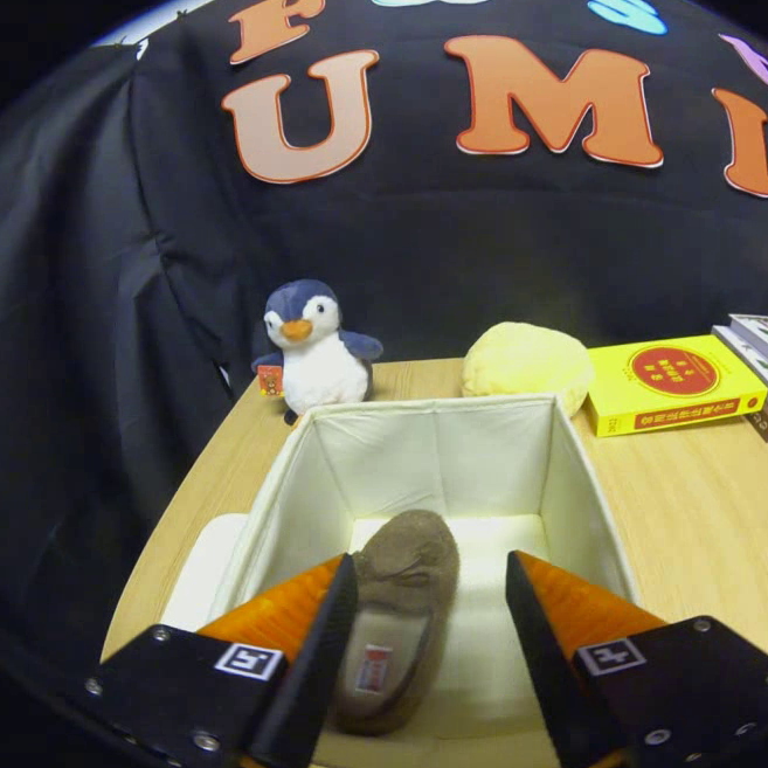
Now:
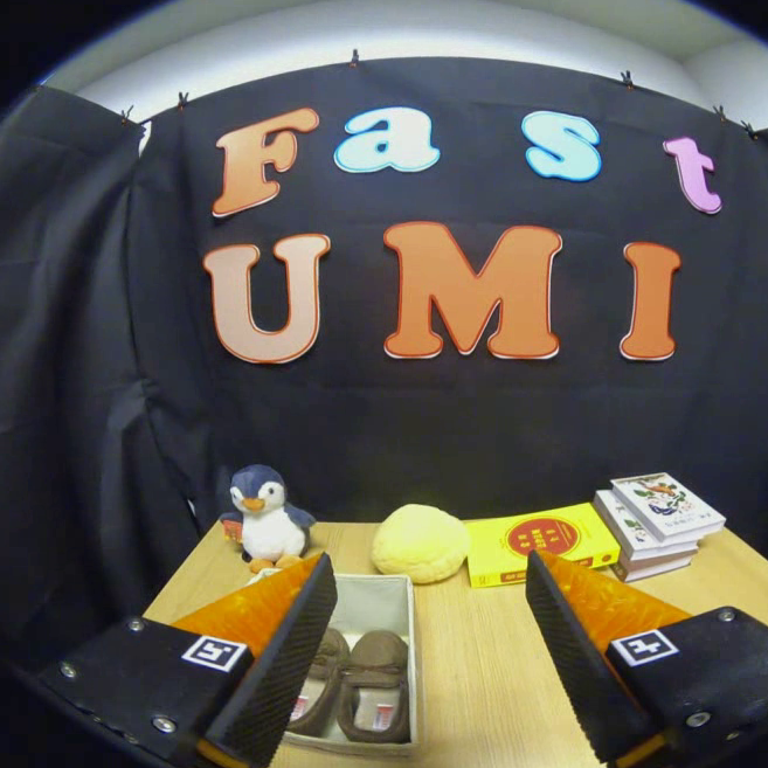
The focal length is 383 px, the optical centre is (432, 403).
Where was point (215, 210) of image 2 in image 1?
[233, 60]
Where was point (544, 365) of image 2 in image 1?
[647, 175]
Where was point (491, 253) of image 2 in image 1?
[574, 64]
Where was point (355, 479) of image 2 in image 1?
[426, 312]
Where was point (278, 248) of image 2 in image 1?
[314, 69]
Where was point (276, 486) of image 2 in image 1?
[327, 303]
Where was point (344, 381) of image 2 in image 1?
[405, 186]
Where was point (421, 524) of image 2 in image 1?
[526, 343]
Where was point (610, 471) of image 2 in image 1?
[725, 306]
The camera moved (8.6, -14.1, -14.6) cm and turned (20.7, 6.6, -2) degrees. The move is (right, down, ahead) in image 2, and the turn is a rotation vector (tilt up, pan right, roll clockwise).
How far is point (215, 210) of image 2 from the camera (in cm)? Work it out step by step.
Same point in image 1: (233, 60)
Lens distortion: too large to triangulate
Depth ≈ 72.5 cm
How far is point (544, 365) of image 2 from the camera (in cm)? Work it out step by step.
Same point in image 1: (647, 175)
Lens distortion: too large to triangulate
Depth ≈ 78.6 cm
